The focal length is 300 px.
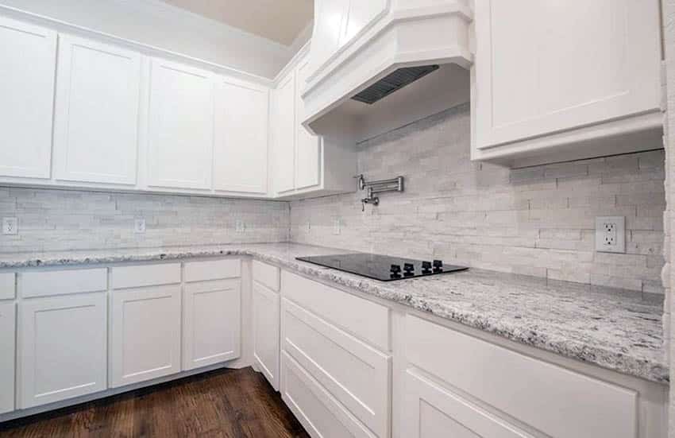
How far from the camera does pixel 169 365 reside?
7.00ft

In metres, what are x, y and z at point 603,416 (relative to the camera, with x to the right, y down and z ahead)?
(0.49, 0.36, 0.55)

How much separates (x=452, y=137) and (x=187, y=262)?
1970 mm

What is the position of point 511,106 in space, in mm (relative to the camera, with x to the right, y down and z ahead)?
(562, -365, 972)

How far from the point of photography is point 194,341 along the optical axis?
7.30 feet

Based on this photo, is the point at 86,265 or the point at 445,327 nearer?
the point at 445,327

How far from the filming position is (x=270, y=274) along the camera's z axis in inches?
80.7

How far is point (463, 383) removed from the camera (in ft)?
2.58

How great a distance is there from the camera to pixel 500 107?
1.00 meters

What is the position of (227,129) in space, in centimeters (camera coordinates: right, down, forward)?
(-97, -79, 263)

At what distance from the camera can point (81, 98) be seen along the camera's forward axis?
2.06 m

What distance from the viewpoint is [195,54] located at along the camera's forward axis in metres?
2.81

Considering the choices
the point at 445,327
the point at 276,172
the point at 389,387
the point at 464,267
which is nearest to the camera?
the point at 445,327

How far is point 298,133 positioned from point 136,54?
131cm

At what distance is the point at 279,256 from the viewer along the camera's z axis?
194 cm

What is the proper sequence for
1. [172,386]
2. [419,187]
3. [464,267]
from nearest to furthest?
1. [464,267]
2. [419,187]
3. [172,386]

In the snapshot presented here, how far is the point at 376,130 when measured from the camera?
6.75ft

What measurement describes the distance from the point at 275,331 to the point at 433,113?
5.34ft

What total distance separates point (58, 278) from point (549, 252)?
8.61 ft

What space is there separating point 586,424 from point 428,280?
24.3 inches

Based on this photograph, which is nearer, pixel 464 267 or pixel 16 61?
pixel 464 267

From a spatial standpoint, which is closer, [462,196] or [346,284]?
[346,284]

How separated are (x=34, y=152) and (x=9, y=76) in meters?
0.47
